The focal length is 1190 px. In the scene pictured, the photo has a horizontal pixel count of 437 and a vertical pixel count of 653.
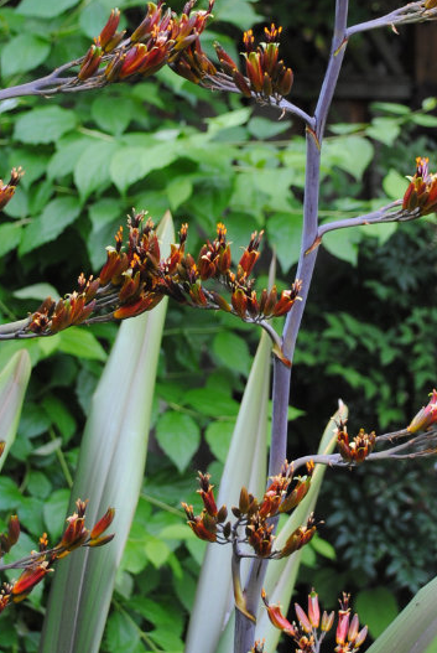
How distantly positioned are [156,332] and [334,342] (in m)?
2.05

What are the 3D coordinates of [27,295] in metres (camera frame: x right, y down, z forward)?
(-0.36, -0.06, 2.24)

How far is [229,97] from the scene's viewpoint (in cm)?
292

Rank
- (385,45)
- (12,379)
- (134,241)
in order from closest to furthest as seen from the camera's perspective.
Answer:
1. (134,241)
2. (12,379)
3. (385,45)

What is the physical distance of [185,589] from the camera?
2308mm

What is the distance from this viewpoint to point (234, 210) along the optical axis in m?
2.50

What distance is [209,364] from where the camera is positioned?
3.17 m

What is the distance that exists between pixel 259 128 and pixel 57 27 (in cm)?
55

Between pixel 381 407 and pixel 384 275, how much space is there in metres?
0.37

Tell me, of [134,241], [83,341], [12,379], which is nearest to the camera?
[134,241]

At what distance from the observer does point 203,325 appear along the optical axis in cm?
249

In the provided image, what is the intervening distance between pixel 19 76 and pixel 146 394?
56.8 inches

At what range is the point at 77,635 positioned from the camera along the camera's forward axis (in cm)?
111

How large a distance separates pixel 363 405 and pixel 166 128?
3.54 ft

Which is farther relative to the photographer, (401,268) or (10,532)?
(401,268)

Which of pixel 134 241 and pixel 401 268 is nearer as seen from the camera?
pixel 134 241

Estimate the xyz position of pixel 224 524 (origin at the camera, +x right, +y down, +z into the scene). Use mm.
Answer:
(5, 147, 906)

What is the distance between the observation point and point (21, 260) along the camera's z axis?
2.49m

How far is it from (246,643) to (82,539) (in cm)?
15

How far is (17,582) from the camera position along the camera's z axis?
91 cm

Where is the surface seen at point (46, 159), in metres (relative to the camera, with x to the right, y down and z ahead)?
(-0.36, -0.35, 2.48)

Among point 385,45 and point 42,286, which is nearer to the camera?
point 42,286

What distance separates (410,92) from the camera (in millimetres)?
3908
